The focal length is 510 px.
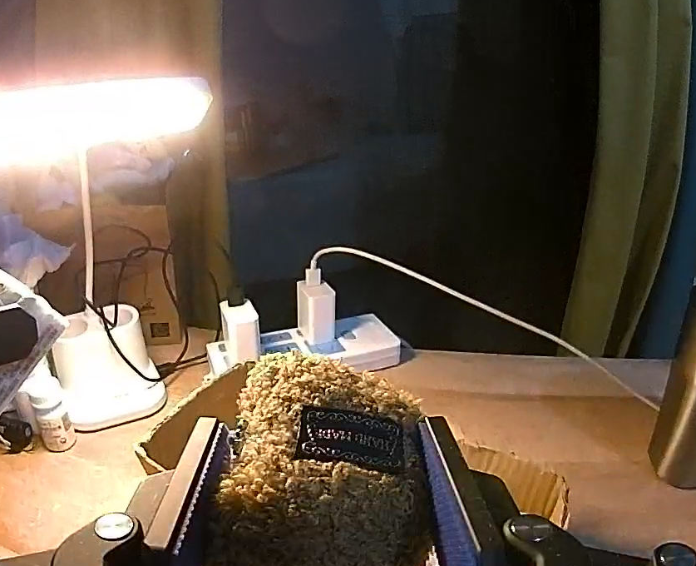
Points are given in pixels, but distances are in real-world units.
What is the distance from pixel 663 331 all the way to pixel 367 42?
847mm

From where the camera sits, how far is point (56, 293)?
1.518 feet

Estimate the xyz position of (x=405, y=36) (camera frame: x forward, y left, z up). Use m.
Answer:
(0.813, -0.103, 0.427)

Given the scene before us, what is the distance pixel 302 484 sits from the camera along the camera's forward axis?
0.310 feet

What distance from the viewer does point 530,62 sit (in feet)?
2.79

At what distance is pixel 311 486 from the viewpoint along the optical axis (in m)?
0.09

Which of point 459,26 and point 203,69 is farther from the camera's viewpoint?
point 459,26

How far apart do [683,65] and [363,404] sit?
39.20 inches

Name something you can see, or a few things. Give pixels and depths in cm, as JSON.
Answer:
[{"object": "power strip", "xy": [328, 339], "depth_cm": 51.7}, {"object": "fuzzy brown plush pouch", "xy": [318, 498], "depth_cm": 9.2}, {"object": "open cardboard box", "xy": [525, 484], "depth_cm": 30.1}, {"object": "lit desk lamp", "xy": [87, 125], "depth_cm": 26.7}]

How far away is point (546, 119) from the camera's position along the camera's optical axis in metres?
0.89

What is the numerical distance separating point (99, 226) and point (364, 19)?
0.58 m

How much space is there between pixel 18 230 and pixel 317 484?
43.6 centimetres

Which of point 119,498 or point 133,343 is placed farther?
point 133,343

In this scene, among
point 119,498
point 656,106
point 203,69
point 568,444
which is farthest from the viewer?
point 656,106

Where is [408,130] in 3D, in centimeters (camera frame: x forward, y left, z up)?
(86.2, -10.7, 26.5)

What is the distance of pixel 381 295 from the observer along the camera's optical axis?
0.91m

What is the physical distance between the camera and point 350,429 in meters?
0.11

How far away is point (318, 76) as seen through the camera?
2.582 feet
